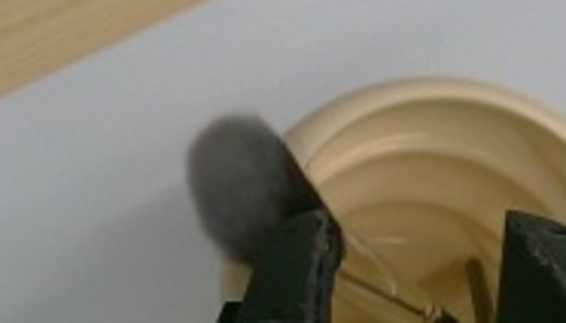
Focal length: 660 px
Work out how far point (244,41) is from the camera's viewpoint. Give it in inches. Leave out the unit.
11.2
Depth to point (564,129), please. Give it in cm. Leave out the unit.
14.9
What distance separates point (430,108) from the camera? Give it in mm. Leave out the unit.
159
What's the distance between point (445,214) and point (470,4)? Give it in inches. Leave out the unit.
5.1
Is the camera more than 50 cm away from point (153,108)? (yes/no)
No
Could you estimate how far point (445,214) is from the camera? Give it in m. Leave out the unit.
0.203
